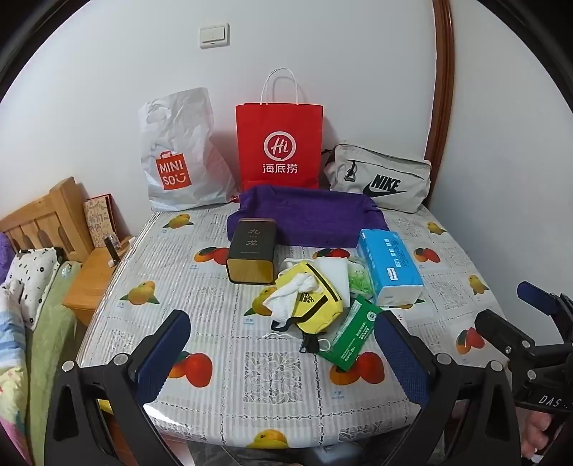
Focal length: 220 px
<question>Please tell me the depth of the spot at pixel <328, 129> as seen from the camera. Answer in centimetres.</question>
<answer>The depth is 63.7 centimetres.</answer>
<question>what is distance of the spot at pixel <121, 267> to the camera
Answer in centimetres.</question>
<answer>It's 39.9 centimetres away.</answer>
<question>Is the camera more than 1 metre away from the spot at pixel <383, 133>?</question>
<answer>no</answer>
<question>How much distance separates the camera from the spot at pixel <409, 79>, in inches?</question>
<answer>20.1 inches.</answer>
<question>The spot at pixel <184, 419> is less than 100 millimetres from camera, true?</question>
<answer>no</answer>
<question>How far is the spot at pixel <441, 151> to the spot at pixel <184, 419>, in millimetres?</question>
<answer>My estimate is 1049 millimetres.</answer>
